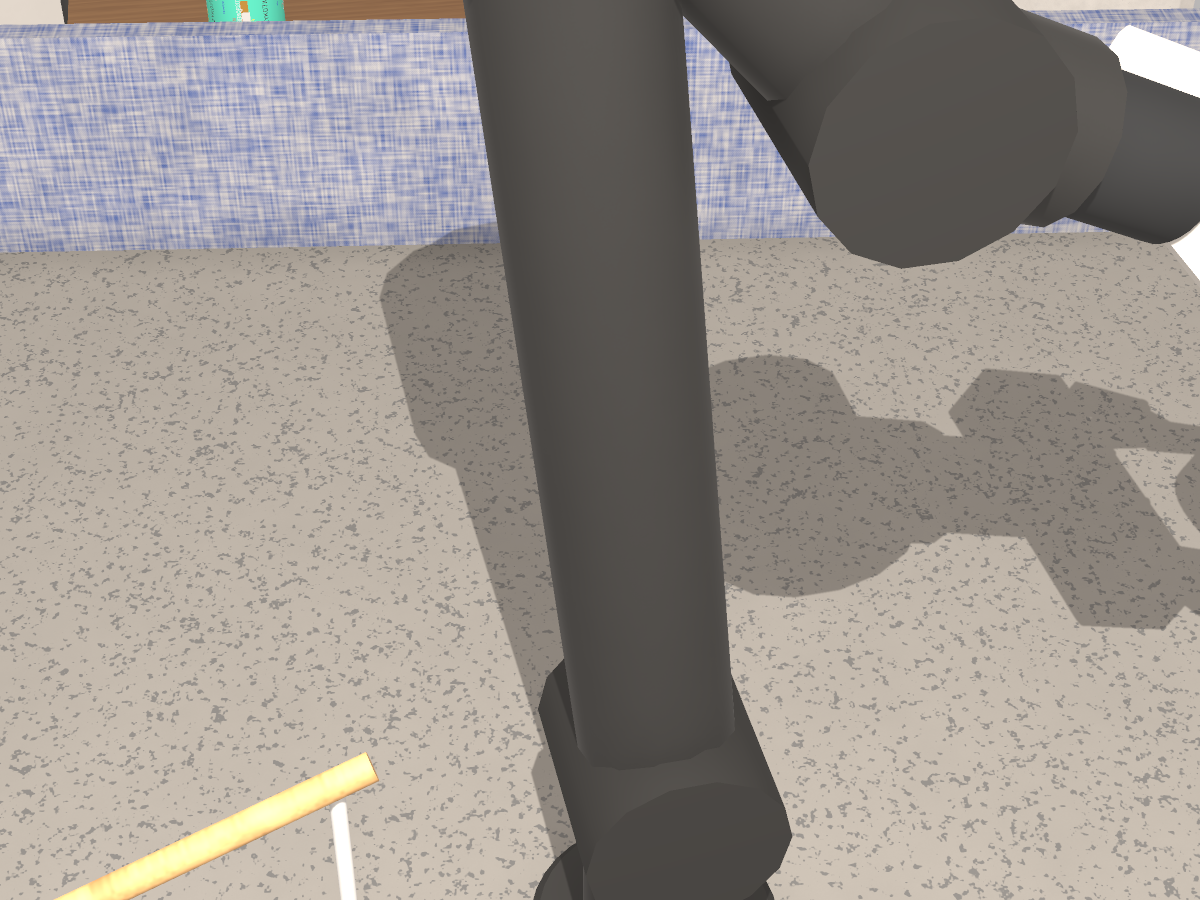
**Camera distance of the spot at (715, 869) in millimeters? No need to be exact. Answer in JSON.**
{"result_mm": 800}

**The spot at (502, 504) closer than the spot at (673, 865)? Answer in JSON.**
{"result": false}

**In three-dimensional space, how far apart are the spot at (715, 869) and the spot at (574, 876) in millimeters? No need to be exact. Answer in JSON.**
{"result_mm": 122}

